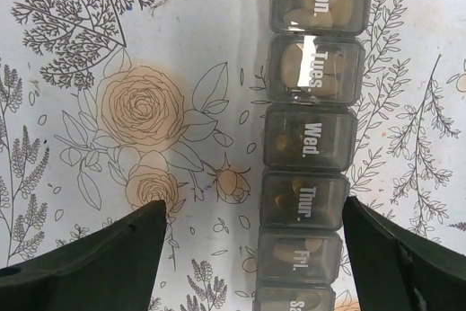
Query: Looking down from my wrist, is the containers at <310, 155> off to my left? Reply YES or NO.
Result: NO
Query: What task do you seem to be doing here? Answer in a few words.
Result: Handling a weekly pill organizer
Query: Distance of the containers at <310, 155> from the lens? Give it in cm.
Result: About 15.2cm
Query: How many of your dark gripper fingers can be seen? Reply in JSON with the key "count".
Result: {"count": 2}
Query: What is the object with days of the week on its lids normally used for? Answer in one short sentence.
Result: It is used to sort and store pills for each day of the week.
